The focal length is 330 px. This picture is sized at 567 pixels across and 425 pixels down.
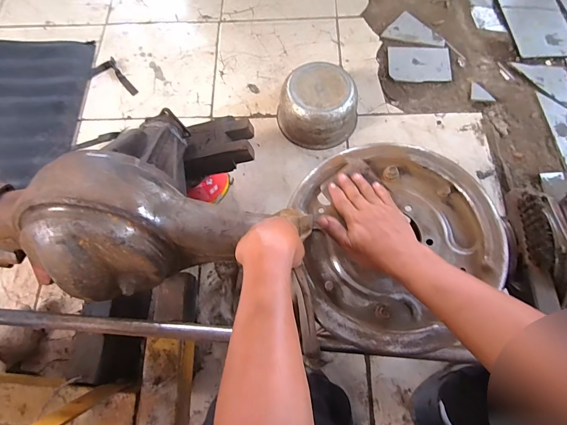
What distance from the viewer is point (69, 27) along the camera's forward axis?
3.642 feet

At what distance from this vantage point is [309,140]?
907mm

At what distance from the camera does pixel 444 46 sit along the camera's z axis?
1045 millimetres

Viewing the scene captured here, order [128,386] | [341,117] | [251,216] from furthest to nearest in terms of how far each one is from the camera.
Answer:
[341,117]
[128,386]
[251,216]

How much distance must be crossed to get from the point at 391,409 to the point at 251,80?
95.7cm

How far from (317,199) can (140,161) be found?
10.98 inches

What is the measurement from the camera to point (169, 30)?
43.71 inches

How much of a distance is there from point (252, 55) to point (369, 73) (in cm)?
38.1

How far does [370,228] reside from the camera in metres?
0.424

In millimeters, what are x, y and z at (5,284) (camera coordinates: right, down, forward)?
(-696, 180, 817)

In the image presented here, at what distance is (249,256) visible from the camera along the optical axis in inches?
13.35

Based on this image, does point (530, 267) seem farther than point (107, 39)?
No

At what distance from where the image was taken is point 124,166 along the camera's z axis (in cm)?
47.5

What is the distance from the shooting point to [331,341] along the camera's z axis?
43.7cm

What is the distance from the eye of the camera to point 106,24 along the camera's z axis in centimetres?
112.4

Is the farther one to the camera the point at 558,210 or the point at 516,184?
the point at 516,184

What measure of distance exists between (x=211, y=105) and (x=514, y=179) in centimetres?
88.0

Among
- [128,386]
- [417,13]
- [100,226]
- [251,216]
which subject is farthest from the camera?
[417,13]

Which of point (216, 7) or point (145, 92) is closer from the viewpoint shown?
point (145, 92)

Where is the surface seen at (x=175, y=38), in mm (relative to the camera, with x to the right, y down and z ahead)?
(-364, -586, 1095)

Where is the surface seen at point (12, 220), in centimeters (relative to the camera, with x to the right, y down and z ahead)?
(-40.3, 1.2, 48.6)

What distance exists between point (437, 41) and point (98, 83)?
1093mm

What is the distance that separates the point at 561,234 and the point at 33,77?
136.6cm
